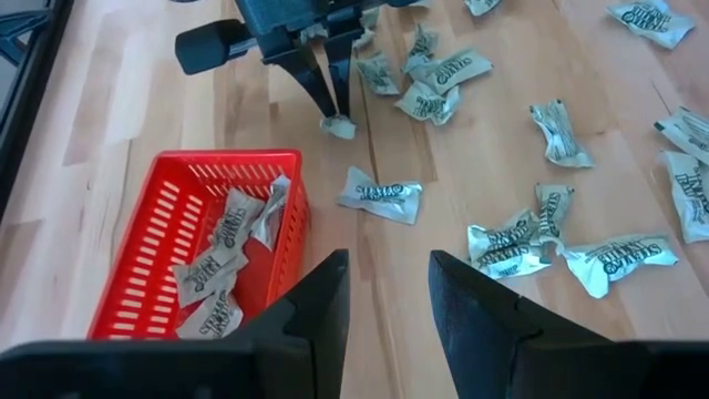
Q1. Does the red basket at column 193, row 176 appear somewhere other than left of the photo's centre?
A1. no

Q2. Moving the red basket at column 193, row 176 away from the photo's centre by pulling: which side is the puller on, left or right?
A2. left

